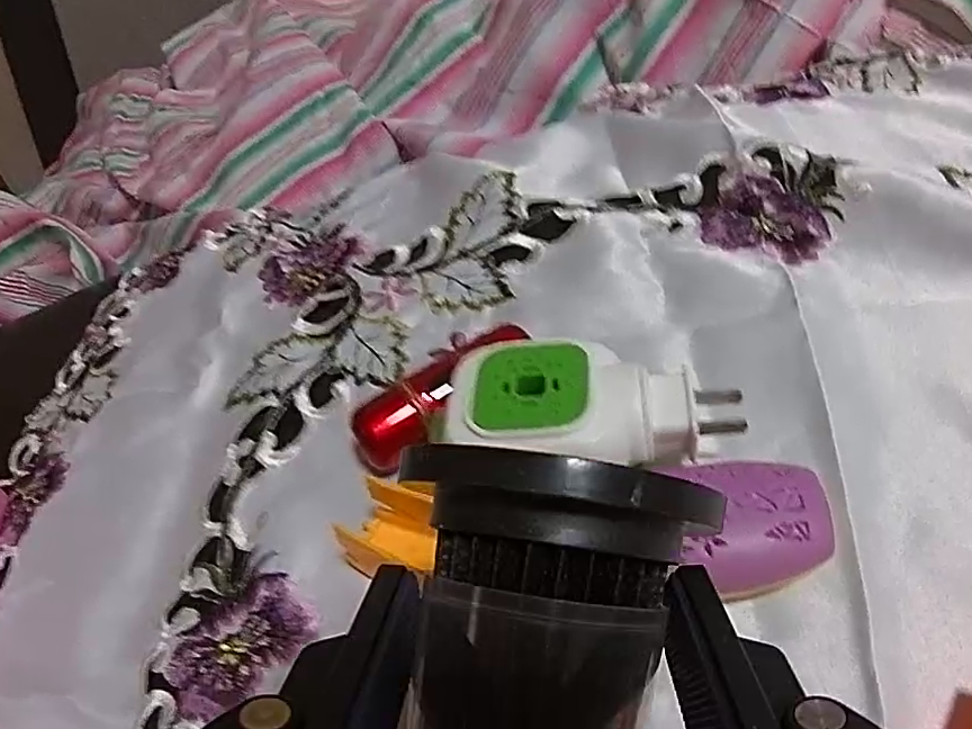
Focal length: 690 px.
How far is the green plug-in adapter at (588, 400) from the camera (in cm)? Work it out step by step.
True size ~ 9.0 cm
Opposite edges: (451, 384), (743, 419)
Size in the image = sqrt((743 - 451)**2 + (419 - 384)**2) = 294 px
Depth = focal length * true size / size in the image = 690 * 9.0 / 294 = 21.1 cm
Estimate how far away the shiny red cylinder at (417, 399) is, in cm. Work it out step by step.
True size ~ 6.5 cm
Opposite edges: (360, 455), (491, 328)
Size in the image = sqrt((491 - 360)**2 + (455 - 328)**2) = 182 px
Depth = focal length * true size / size in the image = 690 * 6.5 / 182 = 24.6 cm
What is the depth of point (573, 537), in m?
0.10
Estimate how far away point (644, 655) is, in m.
0.10
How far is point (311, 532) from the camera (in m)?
0.23
